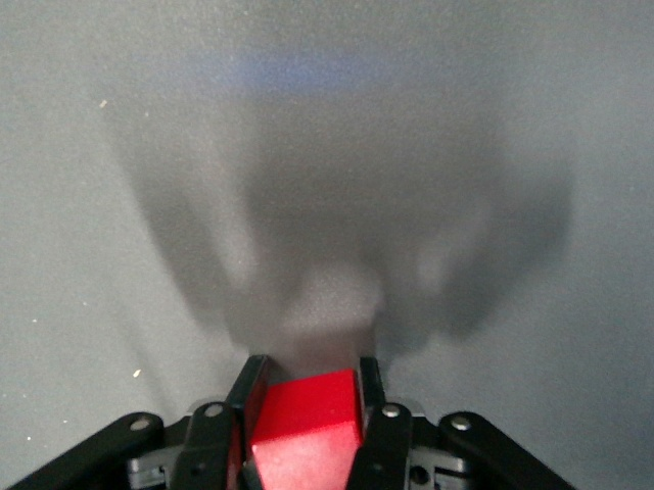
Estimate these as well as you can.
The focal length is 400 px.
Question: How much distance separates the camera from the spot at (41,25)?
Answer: I'd say 0.111 meters.

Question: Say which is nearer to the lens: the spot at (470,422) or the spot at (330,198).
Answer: The spot at (470,422) is nearer the lens.

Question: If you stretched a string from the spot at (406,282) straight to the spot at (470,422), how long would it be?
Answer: They're about 0.049 meters apart.

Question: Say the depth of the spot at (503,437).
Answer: 0.102 meters, roughly.

